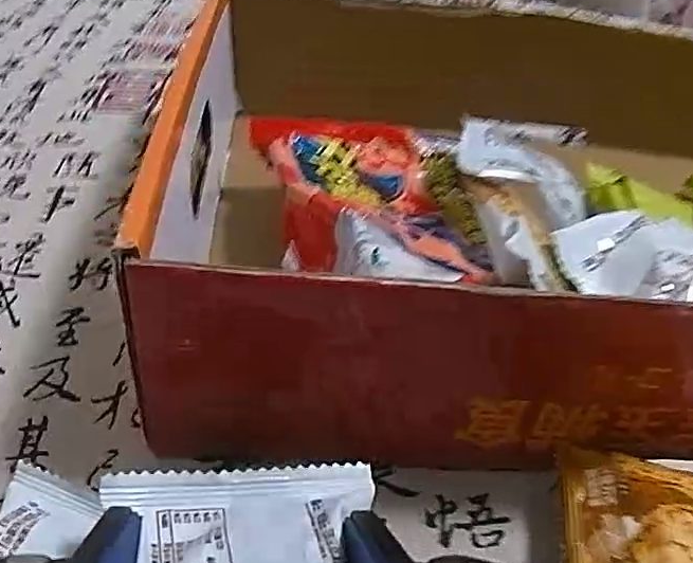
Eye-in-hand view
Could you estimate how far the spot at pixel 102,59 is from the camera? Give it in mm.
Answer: around 455 mm
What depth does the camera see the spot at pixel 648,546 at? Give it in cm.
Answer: around 18.3 cm
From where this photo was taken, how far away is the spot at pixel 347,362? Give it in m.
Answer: around 0.195 m
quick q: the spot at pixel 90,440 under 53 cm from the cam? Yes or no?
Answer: yes
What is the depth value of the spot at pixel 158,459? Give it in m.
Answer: around 0.221 m
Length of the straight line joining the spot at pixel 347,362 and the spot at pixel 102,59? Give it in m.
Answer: around 0.337 m
